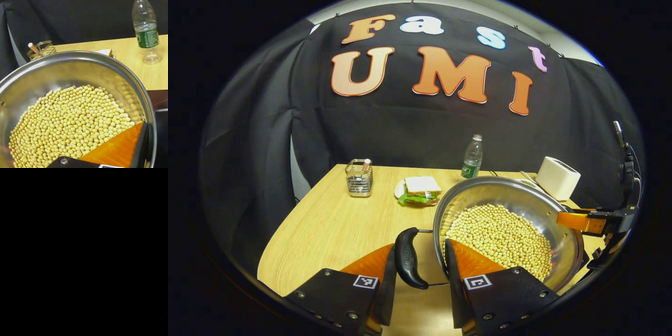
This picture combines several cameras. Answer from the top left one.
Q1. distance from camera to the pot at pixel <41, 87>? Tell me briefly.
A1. About 320 millimeters.

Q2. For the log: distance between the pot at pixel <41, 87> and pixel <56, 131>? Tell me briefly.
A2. Best guess: 99 millimeters.

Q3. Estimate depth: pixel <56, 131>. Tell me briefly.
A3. Around 261 millimeters.

